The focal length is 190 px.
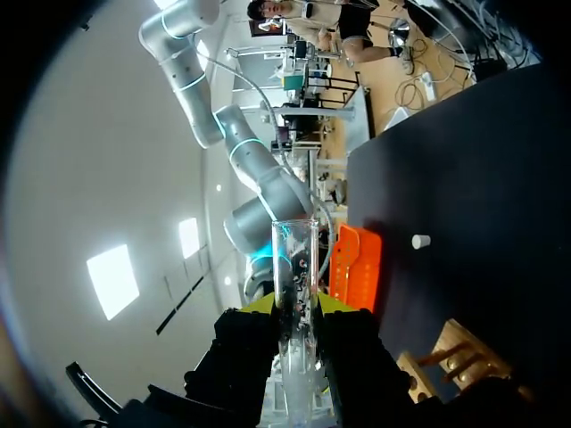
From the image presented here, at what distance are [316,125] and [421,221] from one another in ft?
14.897

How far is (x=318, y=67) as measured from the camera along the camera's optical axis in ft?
10.212

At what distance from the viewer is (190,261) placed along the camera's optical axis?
2848mm

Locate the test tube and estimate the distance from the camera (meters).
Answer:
[294, 294], 0.093 meters

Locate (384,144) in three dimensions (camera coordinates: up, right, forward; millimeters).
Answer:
(174, 200, 362)

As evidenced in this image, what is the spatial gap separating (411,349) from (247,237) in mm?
396

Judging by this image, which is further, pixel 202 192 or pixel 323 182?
pixel 202 192

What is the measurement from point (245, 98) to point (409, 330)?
248.46 inches

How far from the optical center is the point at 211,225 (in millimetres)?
3670

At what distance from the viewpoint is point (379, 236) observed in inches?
16.33

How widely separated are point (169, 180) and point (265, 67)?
4722 mm

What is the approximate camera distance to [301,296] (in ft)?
0.305

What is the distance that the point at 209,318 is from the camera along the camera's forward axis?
326.0 centimetres

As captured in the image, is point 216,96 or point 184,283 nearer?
point 184,283

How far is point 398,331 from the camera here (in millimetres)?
303

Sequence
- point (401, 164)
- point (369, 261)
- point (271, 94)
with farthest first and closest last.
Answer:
point (271, 94) → point (369, 261) → point (401, 164)

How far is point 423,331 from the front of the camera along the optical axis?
22.7 centimetres

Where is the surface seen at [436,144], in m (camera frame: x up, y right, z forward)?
(0.117, 0.210, 0.205)
